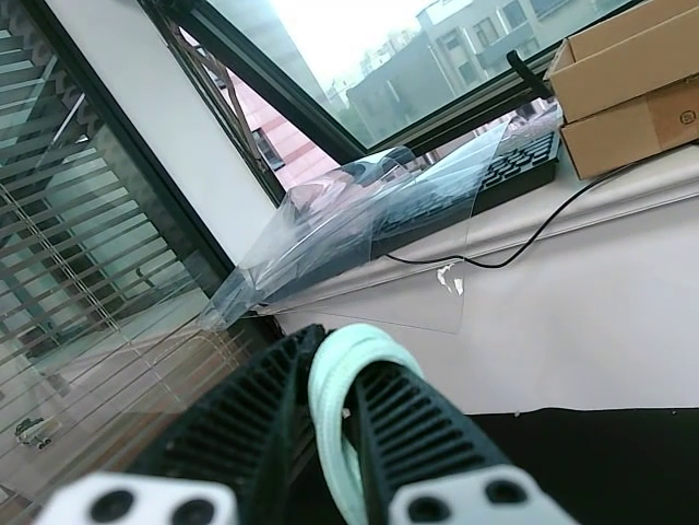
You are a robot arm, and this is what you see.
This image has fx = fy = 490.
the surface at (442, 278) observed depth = 20 inches
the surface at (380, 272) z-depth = 21 inches
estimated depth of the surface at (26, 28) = 24 inches
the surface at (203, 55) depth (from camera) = 30 inches
